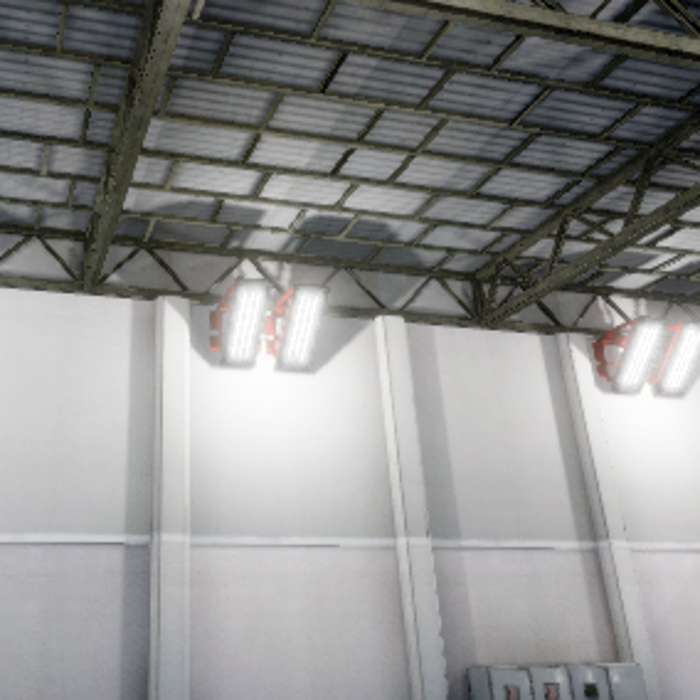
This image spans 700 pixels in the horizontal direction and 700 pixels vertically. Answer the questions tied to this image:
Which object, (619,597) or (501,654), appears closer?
(501,654)

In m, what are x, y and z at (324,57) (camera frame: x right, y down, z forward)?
(-0.35, -3.58, 9.42)

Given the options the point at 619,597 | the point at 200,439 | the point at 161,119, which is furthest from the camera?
the point at 619,597

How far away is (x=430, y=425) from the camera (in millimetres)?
14708

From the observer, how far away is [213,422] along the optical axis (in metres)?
13.0

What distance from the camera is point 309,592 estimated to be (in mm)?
12836

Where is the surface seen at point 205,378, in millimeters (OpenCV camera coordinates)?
(-2495, 451, 13183)

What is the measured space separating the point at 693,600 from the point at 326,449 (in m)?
7.25

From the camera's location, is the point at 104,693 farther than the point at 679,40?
Yes

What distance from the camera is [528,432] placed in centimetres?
1553

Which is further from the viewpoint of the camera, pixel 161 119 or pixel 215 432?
pixel 215 432

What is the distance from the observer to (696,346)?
658 inches

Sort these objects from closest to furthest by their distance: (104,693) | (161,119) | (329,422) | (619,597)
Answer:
(161,119) < (104,693) < (329,422) < (619,597)

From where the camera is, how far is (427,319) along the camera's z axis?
15.4 meters

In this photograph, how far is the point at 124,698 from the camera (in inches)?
442

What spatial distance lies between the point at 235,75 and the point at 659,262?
10209 millimetres

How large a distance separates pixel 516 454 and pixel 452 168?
567 cm

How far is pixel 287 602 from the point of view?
12.6m

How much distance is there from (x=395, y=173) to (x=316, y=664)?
24.8 ft

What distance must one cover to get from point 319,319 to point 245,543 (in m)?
3.84

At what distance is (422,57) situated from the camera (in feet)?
31.3

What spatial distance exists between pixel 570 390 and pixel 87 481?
9230 mm

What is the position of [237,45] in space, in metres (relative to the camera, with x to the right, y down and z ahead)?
(-1.35, -3.63, 9.00)
